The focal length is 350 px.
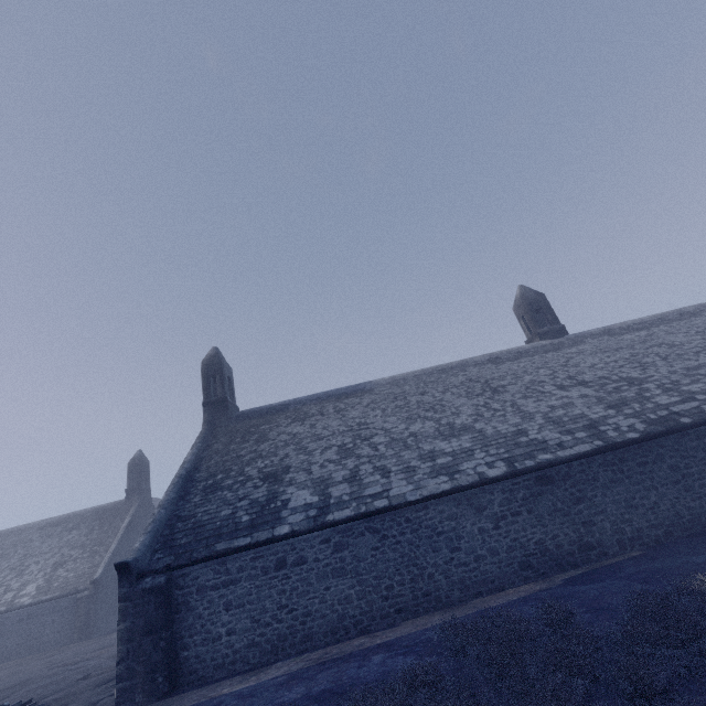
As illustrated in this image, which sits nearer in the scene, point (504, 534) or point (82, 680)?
point (504, 534)

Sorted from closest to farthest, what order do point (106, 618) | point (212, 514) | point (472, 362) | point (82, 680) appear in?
1. point (212, 514)
2. point (82, 680)
3. point (472, 362)
4. point (106, 618)

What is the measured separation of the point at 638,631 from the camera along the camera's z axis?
16.6 ft

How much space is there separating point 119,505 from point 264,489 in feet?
88.2

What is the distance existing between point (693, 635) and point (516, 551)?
18.6 ft

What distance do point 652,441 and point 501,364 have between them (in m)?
7.81

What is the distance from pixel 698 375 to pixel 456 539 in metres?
12.4

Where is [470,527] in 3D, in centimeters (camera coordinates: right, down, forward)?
(349, 520, 1050)

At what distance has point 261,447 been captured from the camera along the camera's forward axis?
48.9 feet

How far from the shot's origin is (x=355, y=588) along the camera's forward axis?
9.88 metres

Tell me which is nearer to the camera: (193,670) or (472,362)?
(193,670)

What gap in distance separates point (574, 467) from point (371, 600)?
7.41m

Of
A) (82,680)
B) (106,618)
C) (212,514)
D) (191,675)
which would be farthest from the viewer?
(106,618)

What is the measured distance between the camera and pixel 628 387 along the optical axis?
14234mm

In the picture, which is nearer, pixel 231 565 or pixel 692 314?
pixel 231 565

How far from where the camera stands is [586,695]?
13.9 feet

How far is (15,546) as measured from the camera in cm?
2852

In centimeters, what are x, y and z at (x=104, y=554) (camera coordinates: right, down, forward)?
(-1827, 1478, 2592)

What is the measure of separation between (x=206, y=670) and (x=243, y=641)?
1054 mm

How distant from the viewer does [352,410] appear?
649 inches

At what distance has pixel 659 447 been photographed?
37.6 feet

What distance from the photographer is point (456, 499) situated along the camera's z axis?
1083cm

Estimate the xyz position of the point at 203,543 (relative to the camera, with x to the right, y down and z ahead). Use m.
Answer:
(-4.46, 5.68, 10.53)
